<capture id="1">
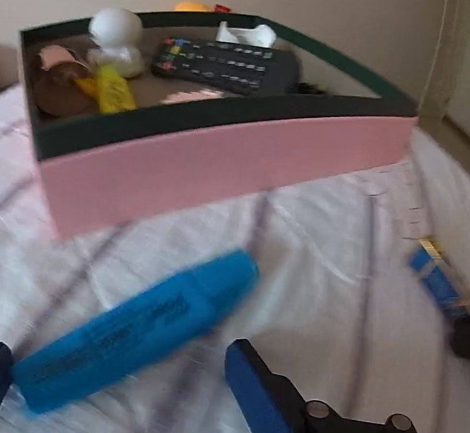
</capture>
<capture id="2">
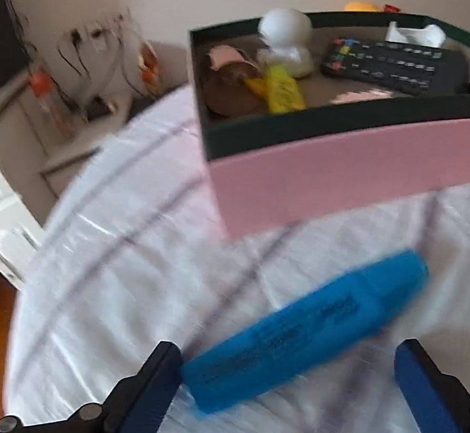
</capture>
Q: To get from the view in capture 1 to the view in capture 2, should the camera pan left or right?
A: Left
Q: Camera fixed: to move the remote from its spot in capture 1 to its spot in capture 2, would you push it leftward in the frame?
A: No
